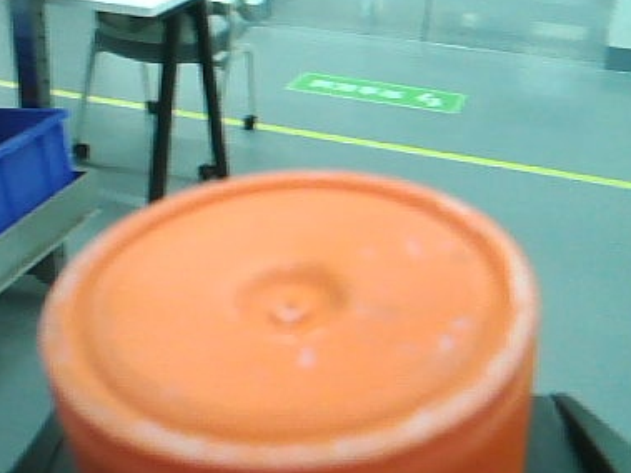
The real-world distance between the surface at [488, 400] and the surface at [420, 465] is approximately 0.8cm.
The 3D distance between the surface at [238, 257] and the surface at [303, 84] comes to 387.1cm.
Between the surface at [303, 84] and the surface at [488, 400], the one lying at greater depth is the surface at [303, 84].
Out of the surface at [551, 160] and the surface at [158, 365], the one further from the camera is the surface at [551, 160].
The straight-line distance between the surface at [158, 365] and the surface at [47, 89] is 190.8cm.
Weighing the surface at [420, 465] against the surface at [47, 89] for camera distance, the nearer is the surface at [420, 465].
